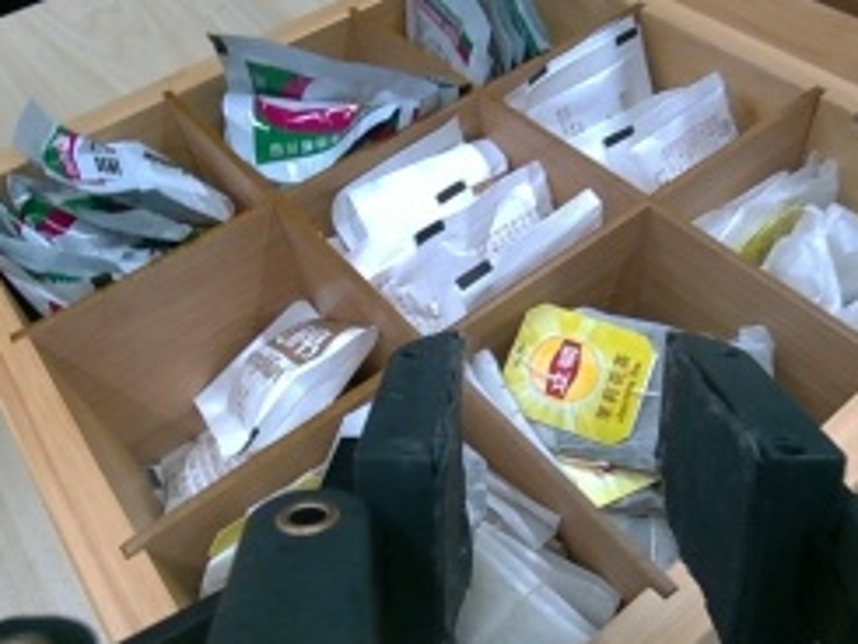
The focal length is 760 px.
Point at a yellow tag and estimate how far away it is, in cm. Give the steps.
Location: (576, 369)
Edges: (513, 353), (643, 394)
Span in the image = sqrt((643 - 513)^2 + (394 - 353)^2) = 136 px
Actual span ≈ 3.1 cm
Distance from the camera = focal length * actual span / span in the image = 760 * 3.1 / 136 = 17.3 cm
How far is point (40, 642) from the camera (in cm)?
5.9
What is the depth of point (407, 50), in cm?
24.5
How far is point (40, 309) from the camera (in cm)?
19.8
